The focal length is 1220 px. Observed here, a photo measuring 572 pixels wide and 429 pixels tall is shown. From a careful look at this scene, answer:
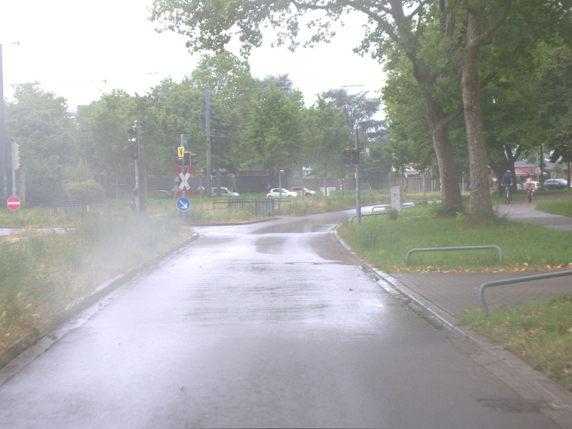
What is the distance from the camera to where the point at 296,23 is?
39750 millimetres

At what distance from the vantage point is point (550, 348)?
1112cm

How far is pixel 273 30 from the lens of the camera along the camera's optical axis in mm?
37547

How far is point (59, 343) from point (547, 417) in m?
5.30

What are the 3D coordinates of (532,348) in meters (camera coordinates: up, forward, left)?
(-1.20, 11.06, -2.22)

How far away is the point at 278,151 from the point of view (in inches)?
2765

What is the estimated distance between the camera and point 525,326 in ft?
41.5

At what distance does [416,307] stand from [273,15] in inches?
897

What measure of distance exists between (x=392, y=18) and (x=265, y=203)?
29228 mm

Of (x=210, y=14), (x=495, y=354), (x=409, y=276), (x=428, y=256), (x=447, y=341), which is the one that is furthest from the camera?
(x=210, y=14)

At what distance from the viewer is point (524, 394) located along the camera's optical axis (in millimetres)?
9312

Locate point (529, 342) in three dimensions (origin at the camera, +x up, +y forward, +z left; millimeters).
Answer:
(-1195, 11549, -2297)

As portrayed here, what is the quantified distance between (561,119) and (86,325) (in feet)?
205

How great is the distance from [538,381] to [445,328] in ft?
13.0

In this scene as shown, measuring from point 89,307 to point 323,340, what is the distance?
2752 mm

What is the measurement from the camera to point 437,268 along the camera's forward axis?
21614mm

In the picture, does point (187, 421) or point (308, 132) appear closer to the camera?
point (187, 421)

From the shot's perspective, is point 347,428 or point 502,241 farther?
point 502,241

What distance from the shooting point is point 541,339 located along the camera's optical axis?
11.8 metres

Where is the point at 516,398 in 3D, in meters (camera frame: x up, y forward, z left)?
(-1.35, 9.07, -1.70)

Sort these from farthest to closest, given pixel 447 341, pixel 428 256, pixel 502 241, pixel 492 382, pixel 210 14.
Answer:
pixel 210 14 → pixel 502 241 → pixel 428 256 → pixel 447 341 → pixel 492 382

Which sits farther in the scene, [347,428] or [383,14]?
[383,14]

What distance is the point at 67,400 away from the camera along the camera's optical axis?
8862mm
